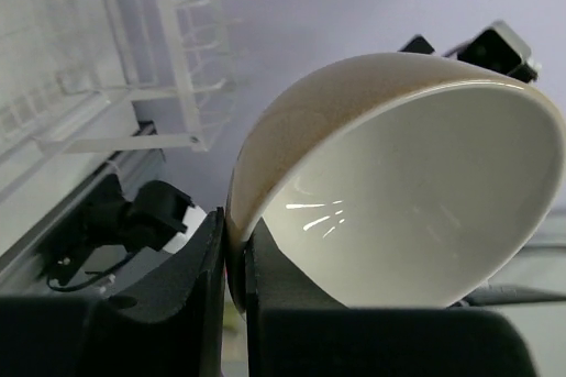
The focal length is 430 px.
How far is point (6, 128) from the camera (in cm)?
49.4
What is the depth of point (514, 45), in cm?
35.0
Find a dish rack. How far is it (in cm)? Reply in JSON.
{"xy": [54, 14], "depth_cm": 58.8}
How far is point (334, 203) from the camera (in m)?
0.188
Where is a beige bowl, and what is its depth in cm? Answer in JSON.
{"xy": [399, 172], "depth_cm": 18.3}
